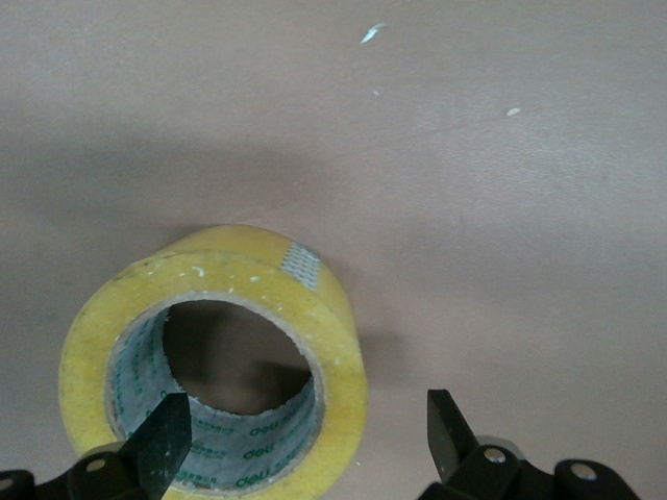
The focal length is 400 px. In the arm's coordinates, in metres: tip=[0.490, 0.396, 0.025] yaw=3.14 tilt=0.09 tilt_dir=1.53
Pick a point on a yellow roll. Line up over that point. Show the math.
Yellow roll: at (286, 452)
Going straight down, the gripper lands at: (309, 398)
Offset right in the picture ≈ -0.009 m
Offset up in the picture ≈ -0.018 m
Picture right, in the arm's axes = (cos(yaw), sin(yaw)) = (cos(3.14), sin(3.14)) = (-1.000, 0.002)
Picture up, in the arm's axes = (-sin(yaw), cos(yaw)) = (-0.002, -1.000)
Move = offset right · picture right + offset up · picture up = -0.009 · (-1.000, 0.002) + (-0.018) · (-0.002, -1.000) = (0.009, 0.018) m
New position = tip + move = (0.490, 0.396) + (0.009, 0.018) = (0.499, 0.414) m
Length of the move = √(0.009² + 0.018²) = 0.02012 m
Lined up before the move (within 0.02 m)? 0.02012 ≥ 0.02, so no
